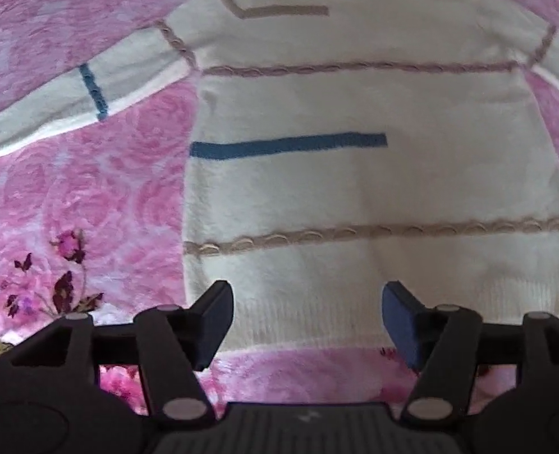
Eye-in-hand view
**Question:** How far back from the lens is the surface at (218, 362)?
**Answer:** 15.6 inches.

**Question:** How far is the surface at (527, 185) from me, looking through this camera?
**Answer:** 16.9 inches.

**Question:** What depth would a depth sensor at the camera report for the surface at (171, 269)?
**Answer:** 16.9 inches.

**Question:** How far is the surface at (4, 278) from where the picture was taken?
**Answer:** 17.1 inches.

